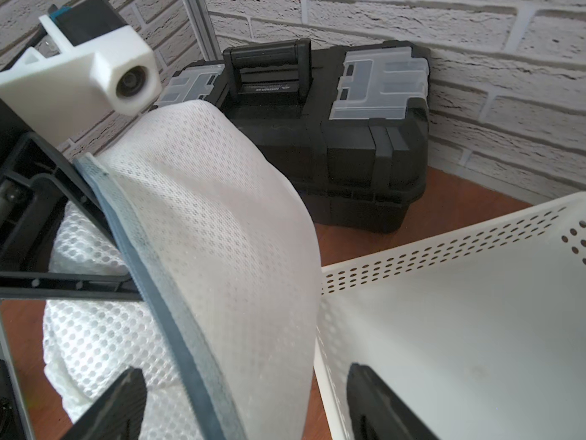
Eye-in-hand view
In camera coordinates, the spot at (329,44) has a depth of 53.6 centimetres.
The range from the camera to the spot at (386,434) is 7.7 centimetres.
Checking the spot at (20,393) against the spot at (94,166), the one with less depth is the spot at (94,166).
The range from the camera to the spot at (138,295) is 11.1 centimetres.
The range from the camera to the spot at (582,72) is 36.9 centimetres.
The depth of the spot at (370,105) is 35.2 centimetres.
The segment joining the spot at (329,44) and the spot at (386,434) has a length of 57.7 centimetres.
